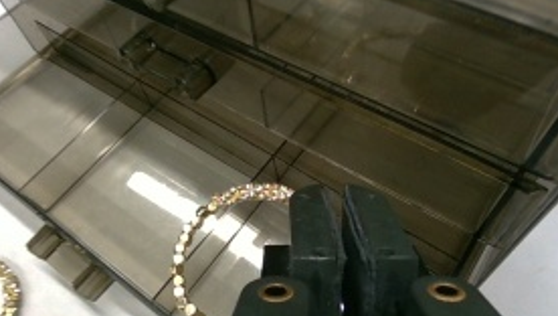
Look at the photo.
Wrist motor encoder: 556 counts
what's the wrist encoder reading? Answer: 556 counts
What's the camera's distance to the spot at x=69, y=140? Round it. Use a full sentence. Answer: The spot at x=69, y=140 has a depth from the camera of 20 centimetres.
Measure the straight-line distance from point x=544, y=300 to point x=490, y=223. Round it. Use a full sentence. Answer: Point x=490, y=223 lies at a distance from point x=544, y=300 of about 6 centimetres.
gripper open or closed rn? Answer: Nearly closed
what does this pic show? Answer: A black gripper is at a gold beaded hoop over a smoky see-through plastic box with compartments, with part of another gold piece at the left edge.
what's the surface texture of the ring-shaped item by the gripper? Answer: Beaded and sparkly
